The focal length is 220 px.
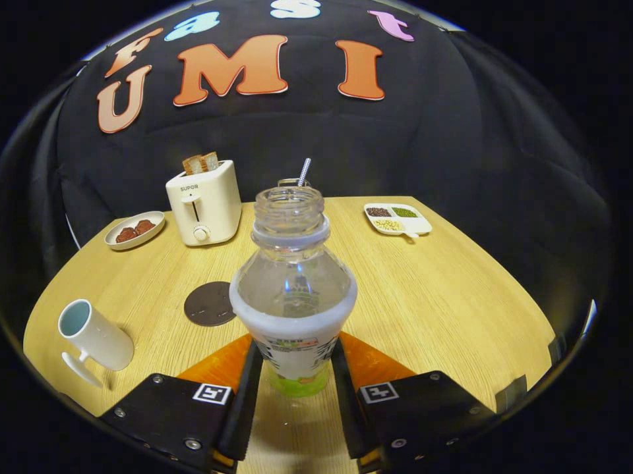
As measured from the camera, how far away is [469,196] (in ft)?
2.376

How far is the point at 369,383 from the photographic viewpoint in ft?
0.249

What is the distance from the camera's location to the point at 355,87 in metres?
0.493

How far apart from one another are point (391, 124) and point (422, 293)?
582 millimetres

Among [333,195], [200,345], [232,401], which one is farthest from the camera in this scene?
[333,195]

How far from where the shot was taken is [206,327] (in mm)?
220

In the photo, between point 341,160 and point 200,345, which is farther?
point 341,160

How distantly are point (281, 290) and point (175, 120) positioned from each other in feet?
2.361

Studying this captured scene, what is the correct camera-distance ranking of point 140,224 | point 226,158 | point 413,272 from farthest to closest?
point 226,158
point 140,224
point 413,272

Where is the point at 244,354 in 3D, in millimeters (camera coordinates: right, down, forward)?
(-41, 79, 104)

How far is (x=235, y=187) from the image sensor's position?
0.491m

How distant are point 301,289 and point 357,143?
64.1 cm

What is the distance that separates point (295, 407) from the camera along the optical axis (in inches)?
5.58

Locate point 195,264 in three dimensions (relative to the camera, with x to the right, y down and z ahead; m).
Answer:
(-0.216, 0.056, 0.342)

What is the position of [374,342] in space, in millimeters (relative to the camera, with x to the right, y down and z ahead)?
(71, 141, 222)

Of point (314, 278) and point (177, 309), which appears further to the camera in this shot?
point (177, 309)

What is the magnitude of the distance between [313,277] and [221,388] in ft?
0.229

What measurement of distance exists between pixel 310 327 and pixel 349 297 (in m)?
0.024

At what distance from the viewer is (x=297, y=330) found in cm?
7.9

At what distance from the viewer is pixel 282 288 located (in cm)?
8.3

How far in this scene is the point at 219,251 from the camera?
0.387m

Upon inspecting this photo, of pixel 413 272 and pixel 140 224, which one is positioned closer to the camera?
pixel 413 272
